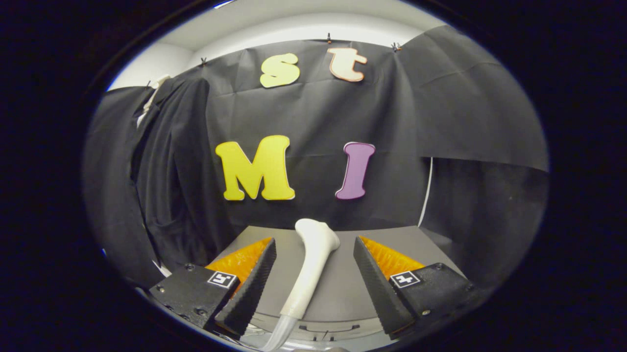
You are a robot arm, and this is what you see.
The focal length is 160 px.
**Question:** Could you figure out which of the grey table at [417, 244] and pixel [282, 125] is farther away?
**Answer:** Pixel [282, 125]

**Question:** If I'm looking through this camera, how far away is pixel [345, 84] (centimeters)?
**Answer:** 58.4 cm

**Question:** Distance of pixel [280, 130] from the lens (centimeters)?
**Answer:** 61.9 cm

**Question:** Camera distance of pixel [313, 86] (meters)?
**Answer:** 0.592 m

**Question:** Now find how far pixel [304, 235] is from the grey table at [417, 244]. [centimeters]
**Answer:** 29.2 cm

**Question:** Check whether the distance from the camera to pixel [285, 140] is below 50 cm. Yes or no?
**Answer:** No

